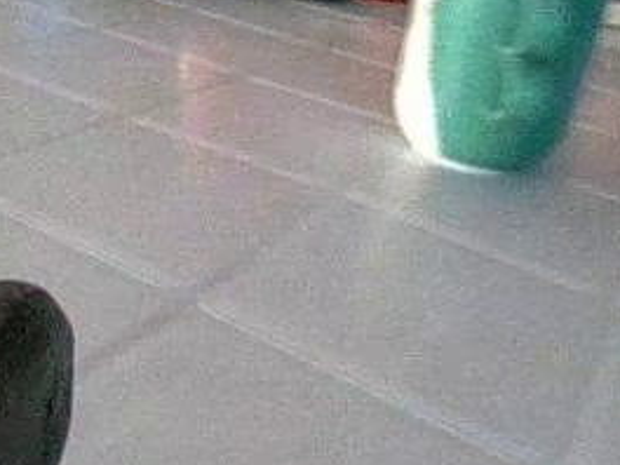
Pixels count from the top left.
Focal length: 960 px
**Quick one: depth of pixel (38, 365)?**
8.8 centimetres

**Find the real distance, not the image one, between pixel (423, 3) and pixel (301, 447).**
24.0 centimetres

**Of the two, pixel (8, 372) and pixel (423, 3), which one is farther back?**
Pixel (423, 3)

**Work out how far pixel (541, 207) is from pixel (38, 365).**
31.1 centimetres

